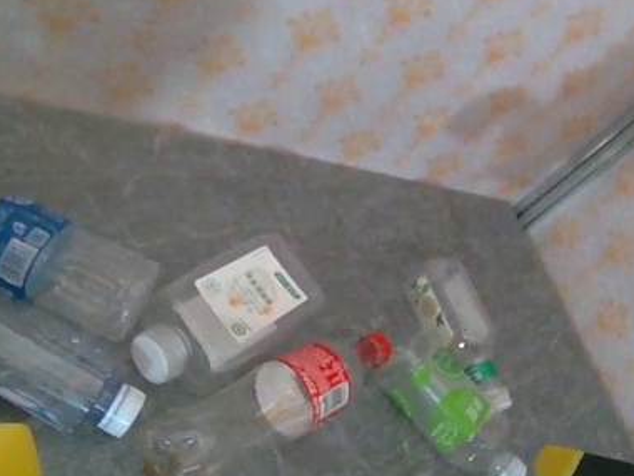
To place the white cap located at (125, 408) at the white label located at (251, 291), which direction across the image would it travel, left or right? right
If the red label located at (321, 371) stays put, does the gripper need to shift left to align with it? yes
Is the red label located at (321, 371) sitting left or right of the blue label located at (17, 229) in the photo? right
